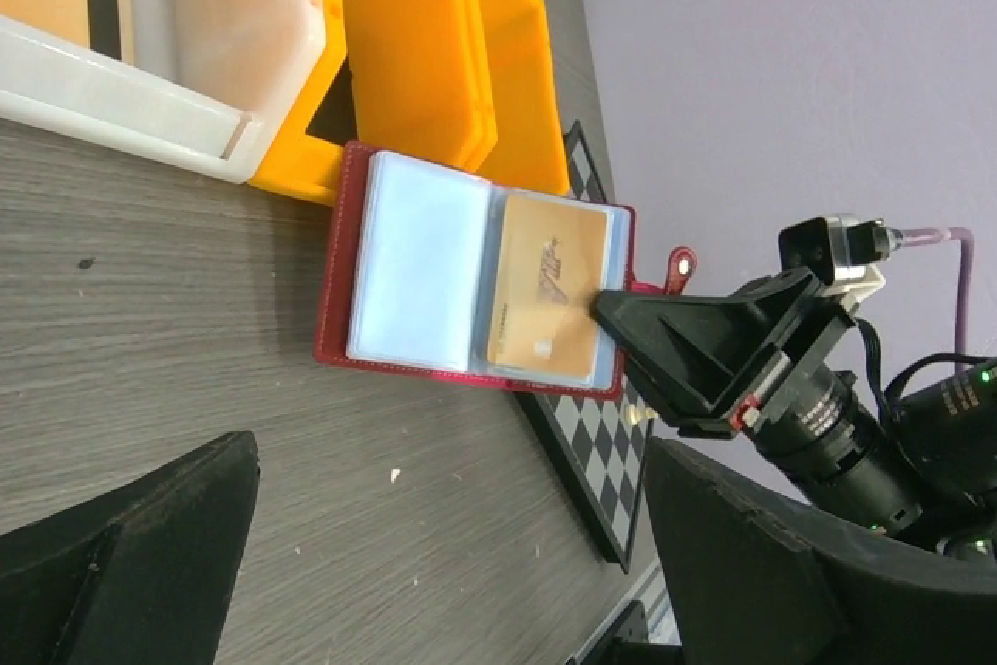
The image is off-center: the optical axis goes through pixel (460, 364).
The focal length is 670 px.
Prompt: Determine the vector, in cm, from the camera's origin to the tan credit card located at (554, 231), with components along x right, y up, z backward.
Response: (4.7, 6.7, -33.3)

